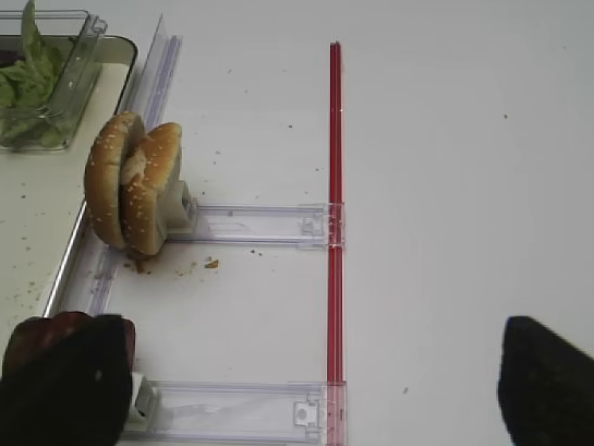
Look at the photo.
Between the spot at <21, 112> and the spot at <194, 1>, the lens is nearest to the spot at <21, 112>.
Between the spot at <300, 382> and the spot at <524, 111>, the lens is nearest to the spot at <300, 382>.
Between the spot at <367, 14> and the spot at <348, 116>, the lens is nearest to the spot at <348, 116>.
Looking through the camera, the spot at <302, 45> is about 54 cm away.
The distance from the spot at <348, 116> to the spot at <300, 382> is 25 cm.
